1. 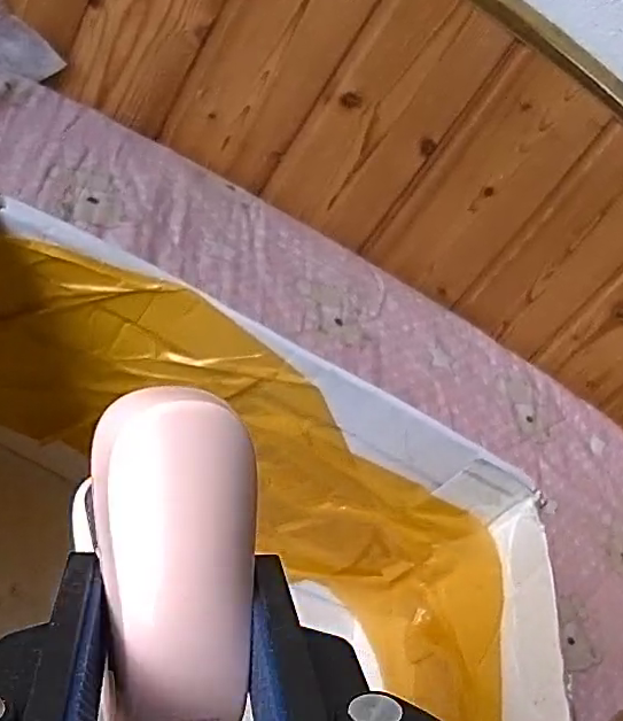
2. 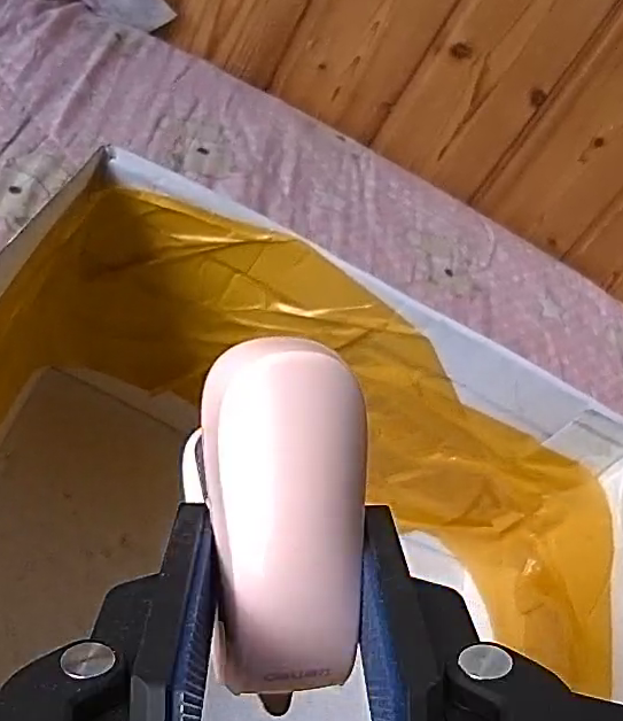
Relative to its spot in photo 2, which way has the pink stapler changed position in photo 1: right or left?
left
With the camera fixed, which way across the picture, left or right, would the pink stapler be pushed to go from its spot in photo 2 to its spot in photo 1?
left
